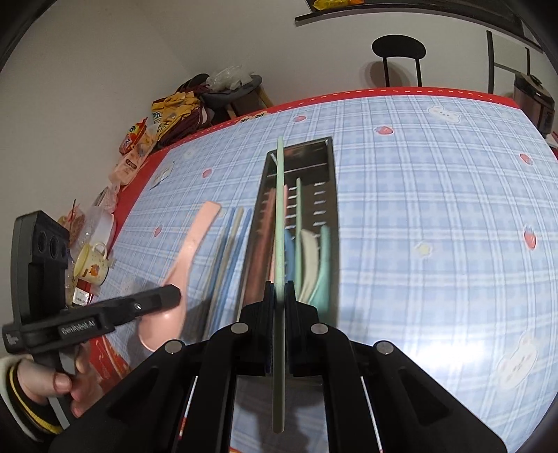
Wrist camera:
Where along the depth axis is the pale green chopstick at (279, 223), counting from the camera?
a. 314 millimetres
b. 153 millimetres
c. 75 millimetres
d. 37 millimetres
b
The point at (191, 101) or the point at (197, 201): which one is nearer the camera?
a. the point at (197, 201)
b. the point at (191, 101)
a
How far back from the lens is the point at (163, 311)?
a. 87 millimetres
b. 152 millimetres
b
Could you estimate how far the point at (303, 73) is from the camera?
a. 3471 millimetres
b. 1797 millimetres
c. 482 millimetres
d. 930 millimetres
d
which is nearer, the point at (347, 106) or the point at (363, 309)
a. the point at (363, 309)
b. the point at (347, 106)
a
